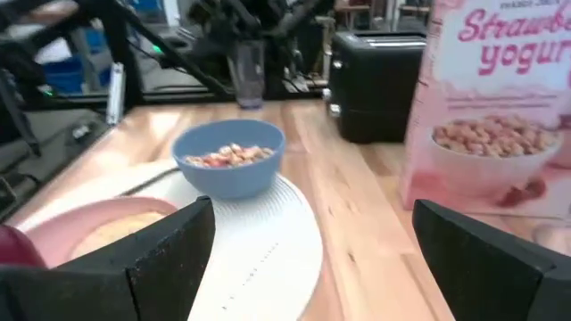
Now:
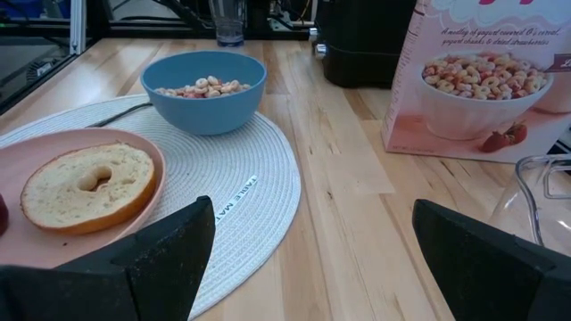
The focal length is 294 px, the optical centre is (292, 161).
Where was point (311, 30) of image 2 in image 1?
[324, 91]
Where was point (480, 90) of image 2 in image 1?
[491, 149]
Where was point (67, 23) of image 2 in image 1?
[105, 96]
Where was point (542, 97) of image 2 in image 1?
[555, 153]
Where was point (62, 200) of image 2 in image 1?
hidden
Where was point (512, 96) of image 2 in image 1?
[524, 153]
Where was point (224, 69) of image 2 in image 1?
[245, 136]
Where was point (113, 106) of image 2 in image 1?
[145, 172]
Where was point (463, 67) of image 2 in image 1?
[471, 129]
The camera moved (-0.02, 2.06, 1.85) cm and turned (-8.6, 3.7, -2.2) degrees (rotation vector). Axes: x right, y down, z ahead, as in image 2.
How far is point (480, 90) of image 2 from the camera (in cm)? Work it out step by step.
Match in image 1: (491, 149)
Lens distortion: small
Corrected for the turn = (491, 149) rotated by (8.6, -3.7, 2.2) degrees = (468, 113)
Parallax in y = 113 - 90 = 23 px
Pixels from centre = 113 - 161 = -48 px
Depth = (focal length · move down - pixels from centre · move ahead) / parallax = (294 · 2.06 - (-48) · 1.85) / 23 = (605.64 - (-88.8)) / 23 = 694.44 / 23 = 30.2 cm
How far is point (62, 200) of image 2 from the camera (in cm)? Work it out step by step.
Match in image 1: hidden, so can't triangulate
Depth ≈ 25.1 cm
